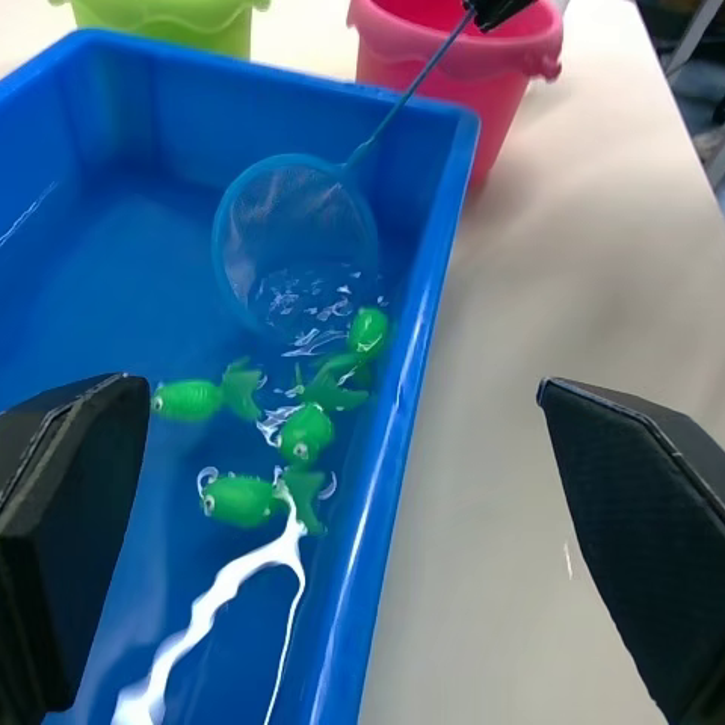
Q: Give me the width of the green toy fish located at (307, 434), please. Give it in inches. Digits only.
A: 0.7
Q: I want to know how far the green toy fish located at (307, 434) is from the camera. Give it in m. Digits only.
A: 0.188
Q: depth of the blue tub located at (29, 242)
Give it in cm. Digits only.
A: 25.0
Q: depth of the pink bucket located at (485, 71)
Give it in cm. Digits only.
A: 26.5
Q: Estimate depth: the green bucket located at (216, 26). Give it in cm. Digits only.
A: 28.1
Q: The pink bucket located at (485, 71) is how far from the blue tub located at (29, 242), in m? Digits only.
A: 0.215
